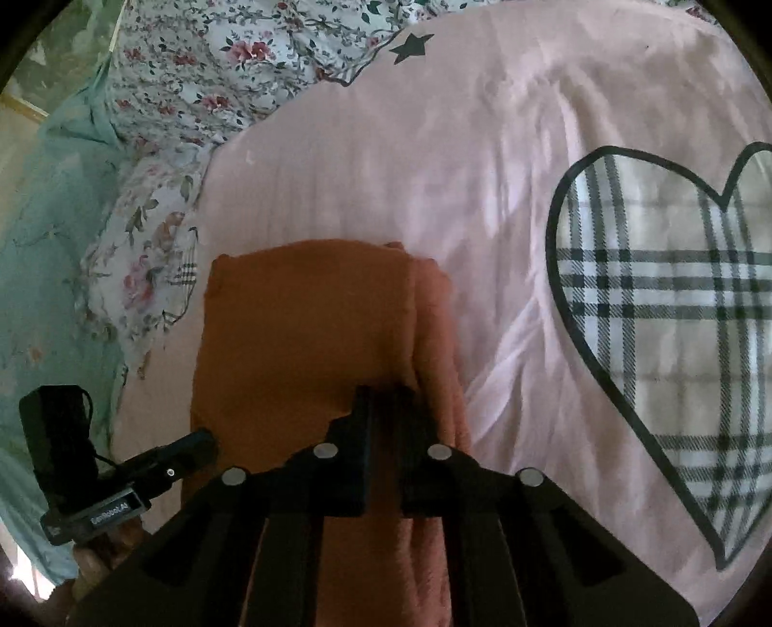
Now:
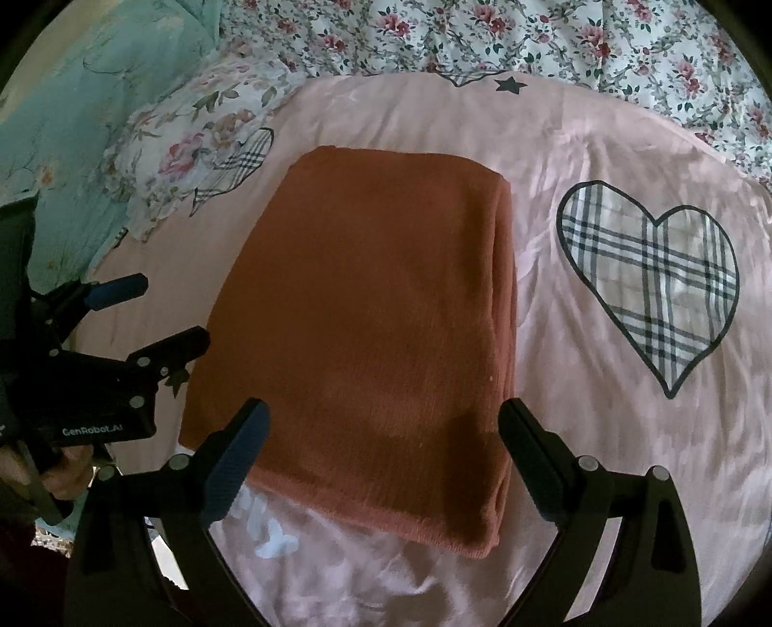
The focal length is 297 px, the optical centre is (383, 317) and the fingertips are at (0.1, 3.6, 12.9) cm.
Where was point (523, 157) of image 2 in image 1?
[460, 162]
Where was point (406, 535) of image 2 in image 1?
out of view
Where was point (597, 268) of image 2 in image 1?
[636, 354]
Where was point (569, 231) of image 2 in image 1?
[575, 285]
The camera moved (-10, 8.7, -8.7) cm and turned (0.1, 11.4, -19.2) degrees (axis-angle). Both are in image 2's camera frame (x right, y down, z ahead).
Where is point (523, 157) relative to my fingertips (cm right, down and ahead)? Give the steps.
In image 1: (460, 162)
Lens distortion: too large to triangulate
Depth ≈ 24.0 cm
Right of the camera ≈ 14.0 cm
Down from the camera ≈ -16.0 cm
From the fingertips = (right, down, depth) − fingertips = (14.0, -16.0, 24.0) − (0.1, 3.6, 12.9) = (13.9, -19.6, 11.1) cm
Between the fingers? no
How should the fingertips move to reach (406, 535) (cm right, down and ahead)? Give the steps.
In image 1: out of view, so can't triangulate
Depth ≈ 12.5 cm
Right of the camera ≈ 1.3 cm
Down from the camera ≈ 11.5 cm
From the fingertips = (right, down, depth) − fingertips = (1.3, 11.5, 12.5) − (0.1, 3.6, 12.9) = (1.2, 7.9, -0.4) cm
Between the fingers? no
